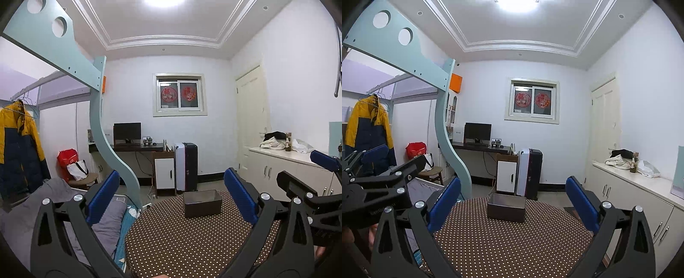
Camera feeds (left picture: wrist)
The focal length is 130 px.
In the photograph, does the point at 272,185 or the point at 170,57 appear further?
the point at 170,57

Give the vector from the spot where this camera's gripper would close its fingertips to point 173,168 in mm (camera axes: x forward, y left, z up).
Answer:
(1682, -27, -473)

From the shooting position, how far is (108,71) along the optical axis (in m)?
2.327

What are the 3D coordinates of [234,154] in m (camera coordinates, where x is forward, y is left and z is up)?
(2.510, -1.290, -0.445)

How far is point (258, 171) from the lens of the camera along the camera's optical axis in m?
1.199

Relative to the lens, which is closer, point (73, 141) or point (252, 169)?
point (252, 169)

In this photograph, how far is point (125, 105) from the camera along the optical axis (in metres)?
2.364

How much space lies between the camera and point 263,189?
3.515ft

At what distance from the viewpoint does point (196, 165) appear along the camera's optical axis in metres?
1.929

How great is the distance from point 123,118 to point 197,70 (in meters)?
1.775

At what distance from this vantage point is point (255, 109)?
6.103 ft

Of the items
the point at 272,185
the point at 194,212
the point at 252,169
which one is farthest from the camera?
the point at 252,169

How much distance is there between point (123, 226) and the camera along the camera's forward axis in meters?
0.637

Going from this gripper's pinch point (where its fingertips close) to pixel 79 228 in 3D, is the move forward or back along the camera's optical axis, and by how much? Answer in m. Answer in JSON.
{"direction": "back", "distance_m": 0.089}

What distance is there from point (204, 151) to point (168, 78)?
1588 millimetres

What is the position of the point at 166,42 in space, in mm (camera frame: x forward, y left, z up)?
(1989, 104, 1607)

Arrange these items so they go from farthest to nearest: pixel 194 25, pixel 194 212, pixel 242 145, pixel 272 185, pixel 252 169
pixel 242 145 > pixel 194 25 > pixel 252 169 > pixel 272 185 > pixel 194 212

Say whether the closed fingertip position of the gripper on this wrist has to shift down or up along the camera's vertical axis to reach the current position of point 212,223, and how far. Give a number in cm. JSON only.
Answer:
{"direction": "down", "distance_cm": 27.8}

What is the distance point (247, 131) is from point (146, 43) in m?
2.433

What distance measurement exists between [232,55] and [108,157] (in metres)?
2.940

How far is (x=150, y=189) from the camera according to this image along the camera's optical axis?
214.3 centimetres

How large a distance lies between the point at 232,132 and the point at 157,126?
58.67 inches

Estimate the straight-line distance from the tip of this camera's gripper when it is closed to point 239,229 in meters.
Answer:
0.391

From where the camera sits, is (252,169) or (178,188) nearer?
(252,169)

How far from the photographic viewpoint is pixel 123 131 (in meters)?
2.253

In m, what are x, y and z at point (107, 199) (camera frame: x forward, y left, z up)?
(0.089, 0.053, -0.054)

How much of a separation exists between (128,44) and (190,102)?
1645 millimetres
